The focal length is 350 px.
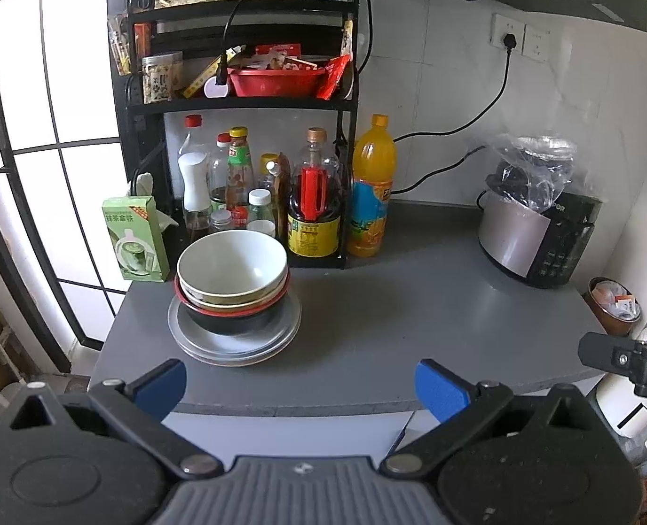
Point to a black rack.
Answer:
(239,102)

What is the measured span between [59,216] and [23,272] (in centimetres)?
32.7

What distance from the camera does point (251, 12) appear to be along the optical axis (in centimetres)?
52.4

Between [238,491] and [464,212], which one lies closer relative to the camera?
[238,491]

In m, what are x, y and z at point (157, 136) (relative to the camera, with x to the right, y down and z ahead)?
(-0.373, -0.293, 0.695)

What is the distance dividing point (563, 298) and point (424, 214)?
421mm

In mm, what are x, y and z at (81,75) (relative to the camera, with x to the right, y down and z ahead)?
(-625, -505, 655)

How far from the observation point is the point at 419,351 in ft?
1.737

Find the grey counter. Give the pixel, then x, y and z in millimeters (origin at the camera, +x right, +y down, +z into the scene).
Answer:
[399,321], at (132, 102, 587)

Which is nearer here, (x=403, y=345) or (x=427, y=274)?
(x=403, y=345)

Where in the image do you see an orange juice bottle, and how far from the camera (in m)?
(371,185), 0.643 m

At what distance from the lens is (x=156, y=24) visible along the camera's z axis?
562mm

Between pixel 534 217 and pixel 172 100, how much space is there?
72.0 cm

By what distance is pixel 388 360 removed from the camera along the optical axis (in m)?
0.511

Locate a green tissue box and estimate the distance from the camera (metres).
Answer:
[133, 237], 0.563 metres

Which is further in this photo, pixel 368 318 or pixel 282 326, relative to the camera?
pixel 368 318

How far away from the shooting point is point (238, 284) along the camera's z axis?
520 millimetres

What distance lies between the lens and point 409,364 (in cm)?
50.7

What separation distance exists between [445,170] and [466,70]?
26.3 cm

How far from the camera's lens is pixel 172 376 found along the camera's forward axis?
0.111 m

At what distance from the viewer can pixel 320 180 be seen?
24.24 inches
